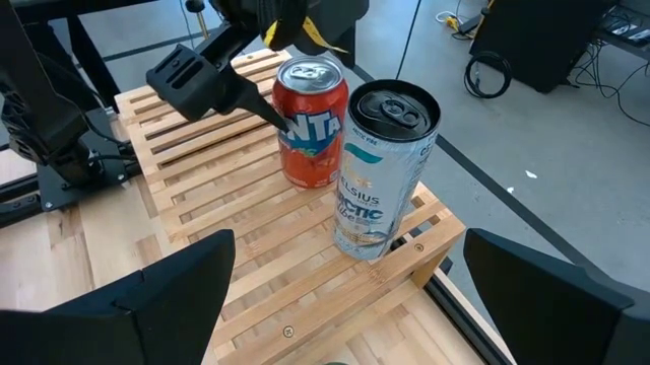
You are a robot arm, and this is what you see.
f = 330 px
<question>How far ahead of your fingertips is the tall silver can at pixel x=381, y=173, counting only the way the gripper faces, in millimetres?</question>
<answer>95 mm.</answer>
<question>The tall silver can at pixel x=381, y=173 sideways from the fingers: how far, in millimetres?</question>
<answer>26 mm right, more or less.</answer>
